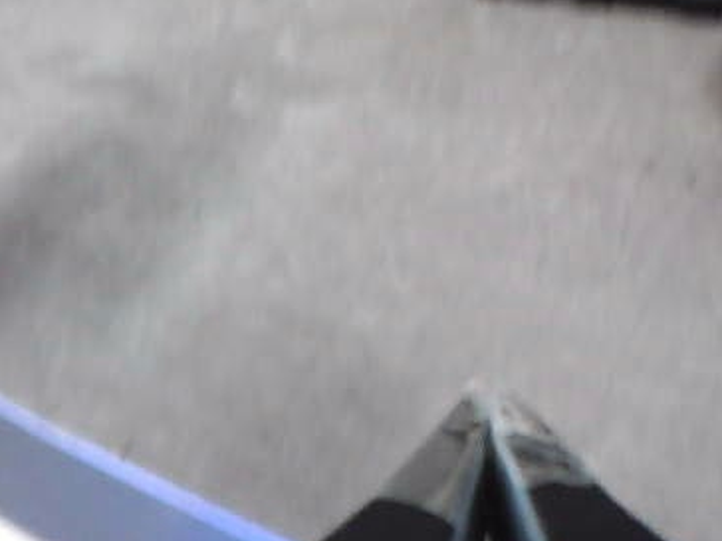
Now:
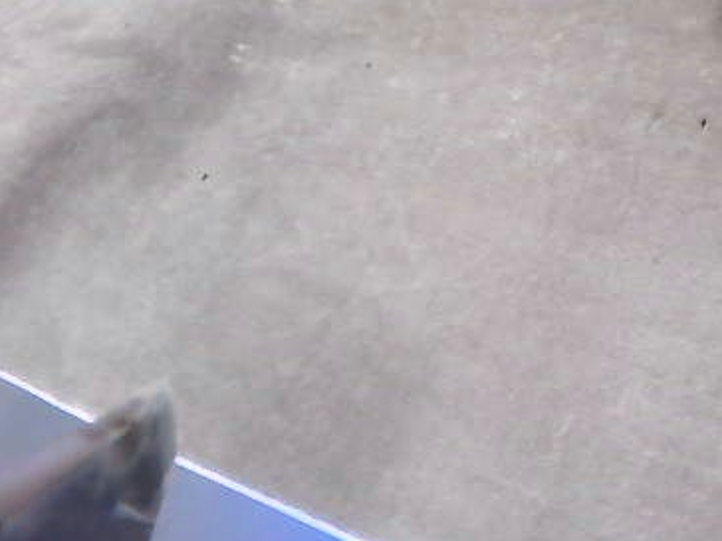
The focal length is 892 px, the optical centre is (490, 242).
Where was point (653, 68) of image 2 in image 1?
[645, 126]
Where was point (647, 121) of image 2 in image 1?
[637, 177]
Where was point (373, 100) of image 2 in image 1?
[371, 144]
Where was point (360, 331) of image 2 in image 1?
[347, 369]
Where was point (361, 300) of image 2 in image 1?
[350, 338]
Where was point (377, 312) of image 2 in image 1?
[366, 350]
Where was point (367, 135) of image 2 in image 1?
[363, 178]
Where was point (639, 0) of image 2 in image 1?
[633, 62]
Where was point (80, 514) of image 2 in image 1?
on the gripper
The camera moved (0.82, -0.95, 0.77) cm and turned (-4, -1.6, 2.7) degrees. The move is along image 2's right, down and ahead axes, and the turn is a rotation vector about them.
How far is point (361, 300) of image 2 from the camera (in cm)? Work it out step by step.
In image 1: (350, 338)
Lens distortion: small
With the camera's turn undone = (350, 338) rotated by (4, 1.6, -2.7) degrees = (379, 281)
Shift in y = 281 - 300 = -19 px
Pixels from centre = 281 - 242 = 39 px
Depth = (focal length · move down - pixels from centre · move ahead) / shift = (892 · (-0.95) - 39 · 0.77) / (-19) = (-847.4 - 30.03) / (-19) = -877.43 / (-19) = 46.2 cm
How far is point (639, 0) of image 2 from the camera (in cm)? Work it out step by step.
In image 1: (633, 62)
Lens distortion: small
With the camera's turn undone = (633, 62) rotated by (4, 1.6, -2.7) degrees = (651, -12)
Shift in x = 651 - 639 = 12 px
Pixels from centre = 651 - 490 = 161 px
Depth = (focal length · move right - pixels from centre · move ahead) / shift = (892 · 0.82 - 161 · 0.77) / 12 = (731.44 - 123.97) / 12 = 607.47 / 12 = 50.6 cm
